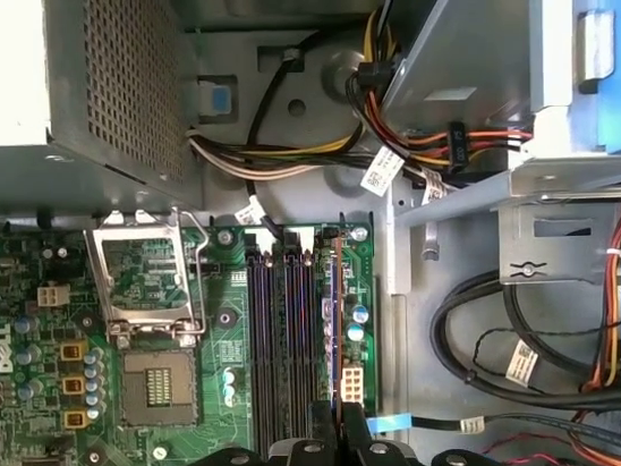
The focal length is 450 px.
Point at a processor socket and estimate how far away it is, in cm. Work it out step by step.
Position in the image: (152, 381)
Edges: (122, 389), (196, 387)
Size in pixels = √((196 − 122)² + (389 − 387)²) = 74 px
True size ≈ 4.0 cm
Distance = focal length × true size ÷ size in pixels = 450 × 4.0 ÷ 74 = 24.3 cm
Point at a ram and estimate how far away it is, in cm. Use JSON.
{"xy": [332, 322], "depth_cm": 23.1}
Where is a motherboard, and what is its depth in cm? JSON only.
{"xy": [11, 374], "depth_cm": 24.3}
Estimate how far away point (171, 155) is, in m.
0.192
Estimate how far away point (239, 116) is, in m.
0.247
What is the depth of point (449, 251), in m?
0.257
